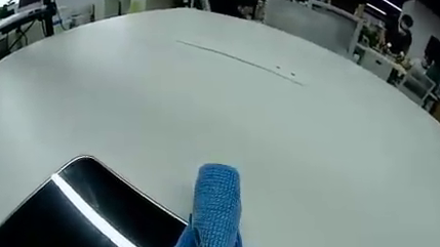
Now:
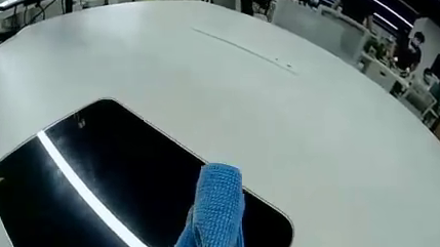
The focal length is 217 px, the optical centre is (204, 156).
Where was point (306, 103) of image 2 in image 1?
[316, 118]
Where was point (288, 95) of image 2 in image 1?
[297, 112]
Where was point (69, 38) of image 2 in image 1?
[49, 68]
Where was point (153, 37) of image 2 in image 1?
[140, 57]
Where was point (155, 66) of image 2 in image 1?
[144, 95]
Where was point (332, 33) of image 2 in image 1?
[326, 27]
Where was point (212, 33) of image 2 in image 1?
[204, 44]
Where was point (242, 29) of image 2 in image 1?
[234, 35]
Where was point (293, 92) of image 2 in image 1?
[301, 107]
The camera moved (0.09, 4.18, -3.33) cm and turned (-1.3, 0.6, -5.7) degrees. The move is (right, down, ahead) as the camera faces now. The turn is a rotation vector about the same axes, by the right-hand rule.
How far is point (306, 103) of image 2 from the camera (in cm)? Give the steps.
Match in image 1: (316, 118)
Lens distortion: too large to triangulate
Estimated depth ≈ 32.0 cm
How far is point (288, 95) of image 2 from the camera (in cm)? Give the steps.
Match in image 1: (297, 112)
Lens distortion: too large to triangulate
Estimated depth ≈ 32.2 cm
